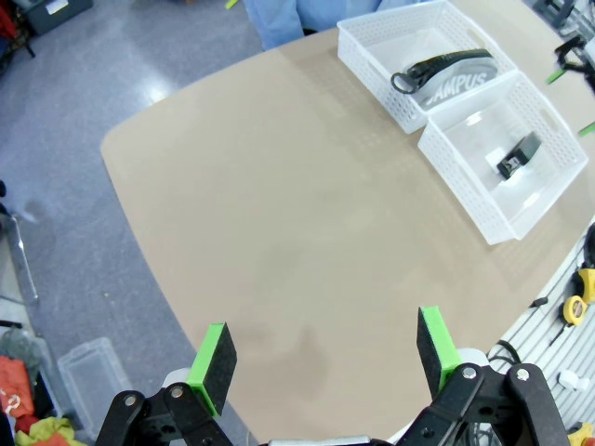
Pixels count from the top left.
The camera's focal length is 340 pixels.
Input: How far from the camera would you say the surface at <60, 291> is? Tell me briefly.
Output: Estimated at 48.2 inches.
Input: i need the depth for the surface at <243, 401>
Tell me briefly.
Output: 14.8 inches from the camera.
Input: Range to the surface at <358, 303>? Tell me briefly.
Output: Close to 16.6 inches.
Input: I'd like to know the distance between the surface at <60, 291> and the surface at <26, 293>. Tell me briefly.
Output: approx 8.9 inches
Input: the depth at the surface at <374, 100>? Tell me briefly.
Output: About 20.4 inches from the camera.
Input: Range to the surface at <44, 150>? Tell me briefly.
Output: Approximately 55.7 inches.
